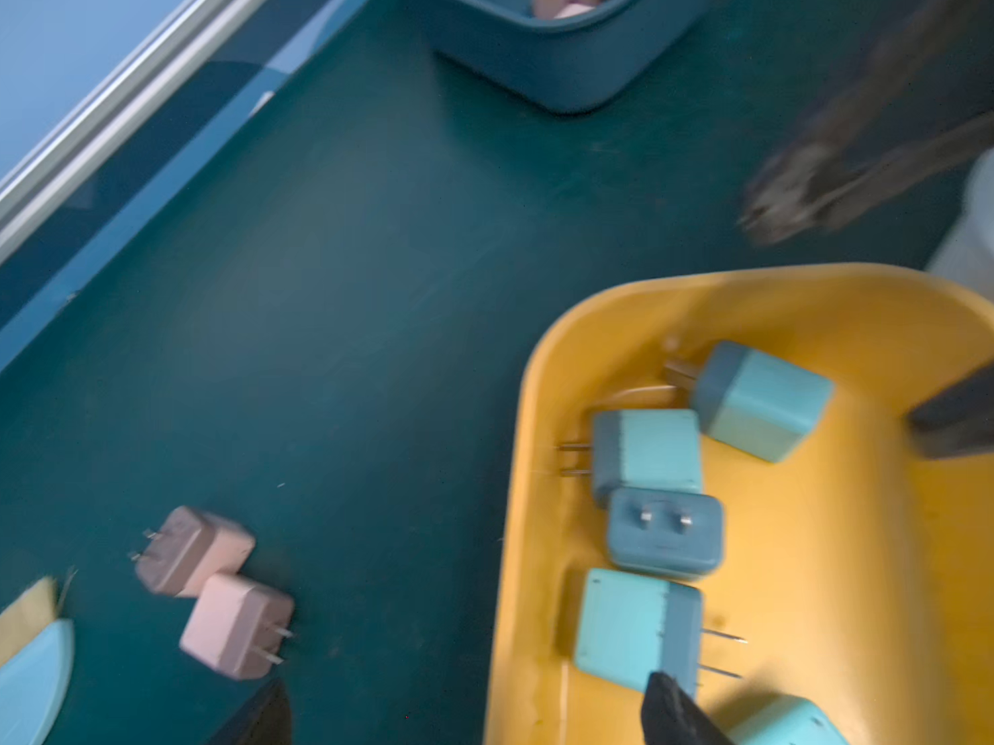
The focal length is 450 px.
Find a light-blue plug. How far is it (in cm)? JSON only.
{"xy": [762, 399], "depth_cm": 17.6}
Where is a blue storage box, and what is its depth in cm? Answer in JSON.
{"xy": [569, 60], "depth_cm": 28.3}
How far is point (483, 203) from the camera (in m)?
0.307
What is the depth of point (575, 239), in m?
0.275
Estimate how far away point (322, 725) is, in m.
0.223
